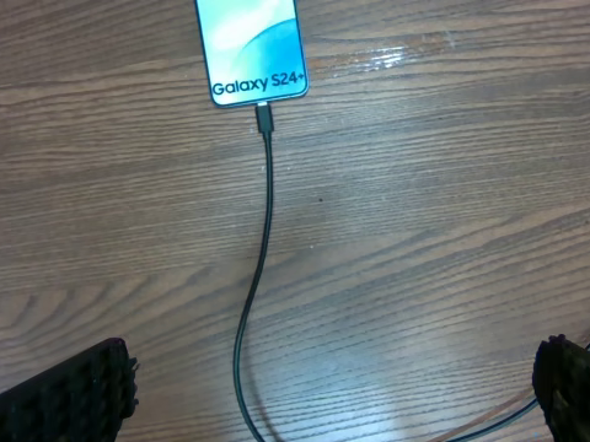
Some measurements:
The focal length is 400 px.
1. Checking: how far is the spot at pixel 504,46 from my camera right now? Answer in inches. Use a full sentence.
Seen from the camera, the spot at pixel 504,46 lies at a depth of 11.9 in.
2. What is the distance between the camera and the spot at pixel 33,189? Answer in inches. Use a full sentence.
Seen from the camera, the spot at pixel 33,189 lies at a depth of 12.9 in.
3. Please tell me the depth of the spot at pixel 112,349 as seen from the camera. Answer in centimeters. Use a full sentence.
The spot at pixel 112,349 has a depth from the camera of 9.3 cm.
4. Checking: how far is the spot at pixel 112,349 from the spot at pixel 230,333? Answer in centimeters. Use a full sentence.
The segment joining the spot at pixel 112,349 and the spot at pixel 230,333 has a length of 24.3 cm.
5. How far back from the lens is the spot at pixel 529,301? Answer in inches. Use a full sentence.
Relative to the camera, the spot at pixel 529,301 sits at a depth of 12.4 in.
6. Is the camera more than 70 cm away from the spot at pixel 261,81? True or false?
false
